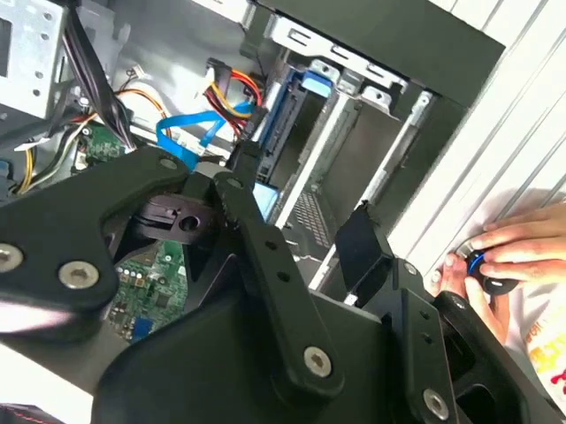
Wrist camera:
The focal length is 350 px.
Please report the distance between the lens and point (384, 405).

I'd estimate 6.8 cm.

Range to point (392, 374)?

Estimated at 7.4 cm.

Out of point (261, 359) and point (134, 126), which one is the farther away?

Looks like point (134, 126).

Has point (338, 77) got more than 40 cm of space between it and the camera? Write 1 for yes and 0 for no.

0

the camera and point (118, 348) more than 4 cm apart? Write 1 for yes and 0 for no.

1

